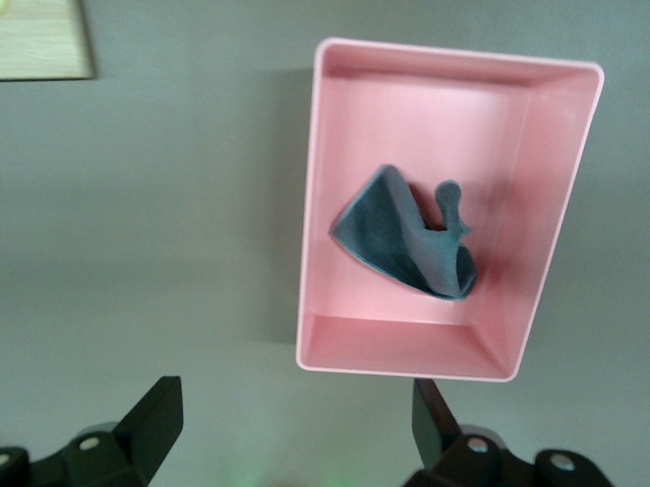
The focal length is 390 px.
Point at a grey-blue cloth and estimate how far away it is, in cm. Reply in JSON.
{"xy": [382, 228], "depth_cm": 47.1}
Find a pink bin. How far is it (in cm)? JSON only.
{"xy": [498, 124], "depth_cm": 43.4}
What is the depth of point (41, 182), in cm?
45.4
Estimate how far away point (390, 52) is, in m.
0.334
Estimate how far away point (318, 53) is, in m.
0.313
